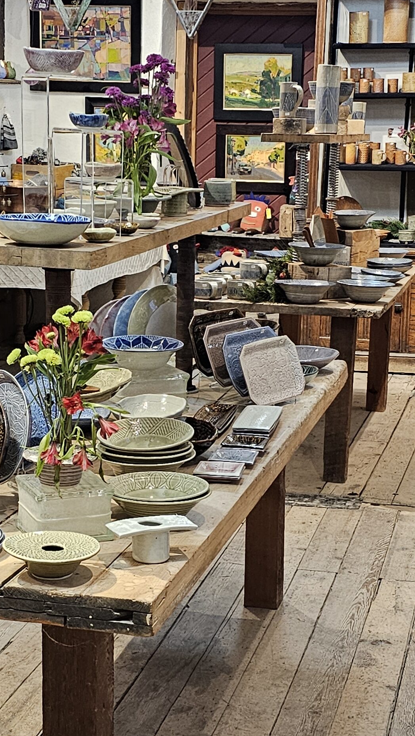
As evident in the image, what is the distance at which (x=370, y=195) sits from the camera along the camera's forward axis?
963 centimetres

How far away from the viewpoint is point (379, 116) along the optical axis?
9.49 metres

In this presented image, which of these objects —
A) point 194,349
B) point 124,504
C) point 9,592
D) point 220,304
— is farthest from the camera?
point 220,304

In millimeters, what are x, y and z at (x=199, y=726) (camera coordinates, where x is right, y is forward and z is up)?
(-20, 3466, -938)

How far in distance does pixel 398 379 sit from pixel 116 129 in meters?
4.35

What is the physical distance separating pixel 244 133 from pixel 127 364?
650 centimetres

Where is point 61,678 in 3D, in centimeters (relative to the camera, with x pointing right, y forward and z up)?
(-27, 242, -57)

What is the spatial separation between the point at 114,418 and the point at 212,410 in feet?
2.17

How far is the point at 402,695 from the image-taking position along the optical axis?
3.71 meters

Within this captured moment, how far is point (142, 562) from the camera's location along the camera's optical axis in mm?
2545

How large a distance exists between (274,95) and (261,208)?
7.99 feet

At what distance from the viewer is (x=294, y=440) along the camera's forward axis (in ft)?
11.9

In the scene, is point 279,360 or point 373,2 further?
point 373,2

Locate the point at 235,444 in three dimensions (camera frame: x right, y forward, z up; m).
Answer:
(0.07, 3.43, -0.20)

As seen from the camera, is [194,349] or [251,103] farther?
[251,103]

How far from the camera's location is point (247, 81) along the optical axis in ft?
32.9

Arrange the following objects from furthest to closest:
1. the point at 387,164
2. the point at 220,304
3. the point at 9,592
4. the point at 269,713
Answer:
the point at 387,164 > the point at 220,304 > the point at 269,713 > the point at 9,592

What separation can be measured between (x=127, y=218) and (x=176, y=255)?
109cm

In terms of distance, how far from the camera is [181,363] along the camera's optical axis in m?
4.83

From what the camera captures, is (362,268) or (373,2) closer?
(362,268)

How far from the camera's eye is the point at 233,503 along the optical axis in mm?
2958

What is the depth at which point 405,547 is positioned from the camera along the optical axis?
5.05 meters

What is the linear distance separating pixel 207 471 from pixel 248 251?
435 centimetres
